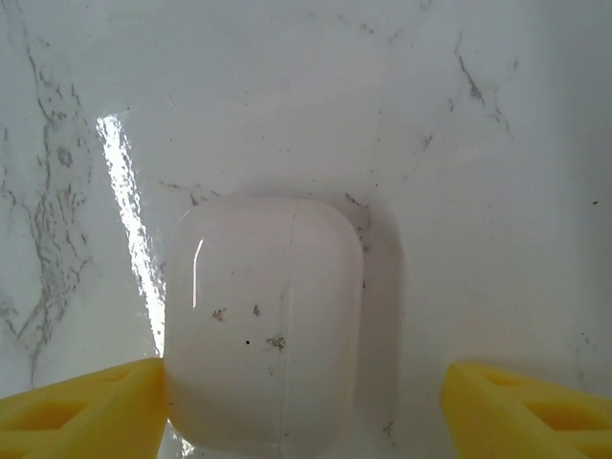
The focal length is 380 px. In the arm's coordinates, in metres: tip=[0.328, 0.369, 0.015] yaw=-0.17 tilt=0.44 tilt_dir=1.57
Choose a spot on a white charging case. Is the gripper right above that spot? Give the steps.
White charging case: pixel (263, 320)
Going straight down, the gripper lands at: (307, 375)
Offset right in the picture ≈ -0.007 m
Offset up in the picture ≈ 0.017 m
Picture right, in the arm's axes = (cos(yaw), sin(yaw)) = (cos(-0.17), sin(-0.17)) = (0.986, -0.169)
Picture up, in the arm's axes = (-sin(yaw), cos(yaw)) = (0.169, 0.986)
Move = offset right × picture right + offset up × picture up = -0.007 × (0.986, -0.169) + 0.017 × (0.169, 0.986) = (-0.004, 0.018) m
Target = tip + move = (0.328, 0.369) + (-0.004, 0.018) = (0.324, 0.387) m
Length of the move = √((-0.004)² + 0.018²) = 0.018 m
Lined up (within 0.02 m)? 0.018 < 0.02, so yes
